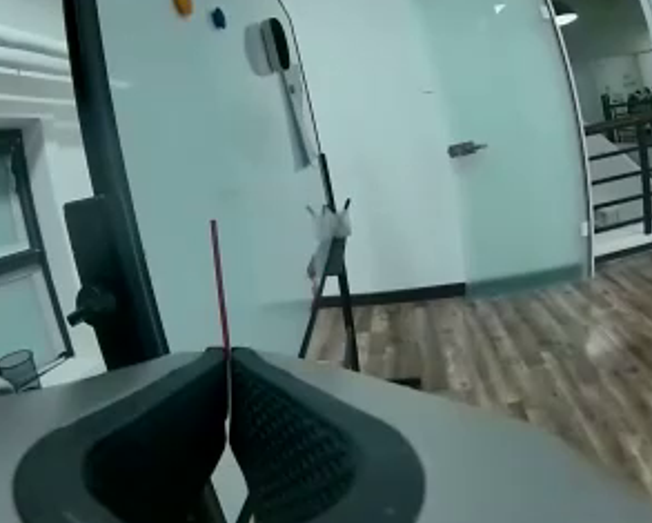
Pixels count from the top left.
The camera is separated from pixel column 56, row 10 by 1.4 meters.
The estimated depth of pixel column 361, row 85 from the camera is 2.1 meters.
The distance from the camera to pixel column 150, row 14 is 0.2 meters.
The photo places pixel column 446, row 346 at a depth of 2.0 meters.
